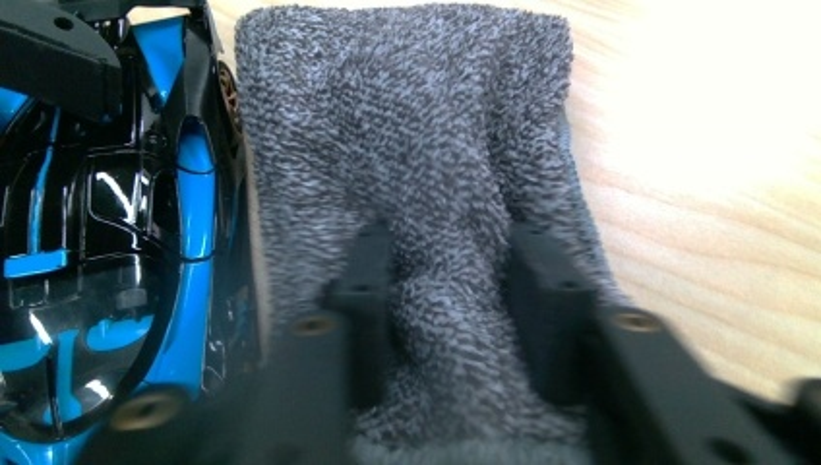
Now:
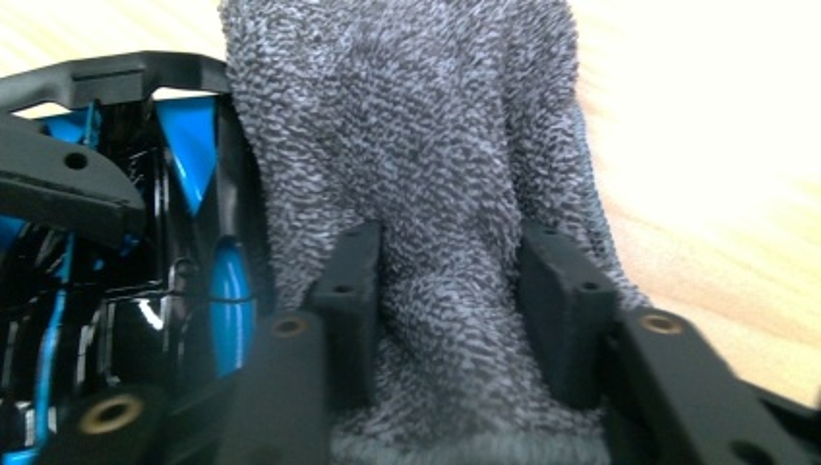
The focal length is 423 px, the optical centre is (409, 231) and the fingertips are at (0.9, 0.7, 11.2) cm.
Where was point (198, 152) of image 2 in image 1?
[170, 60]
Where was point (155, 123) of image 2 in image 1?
[132, 42]
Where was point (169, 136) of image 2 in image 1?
[145, 54]
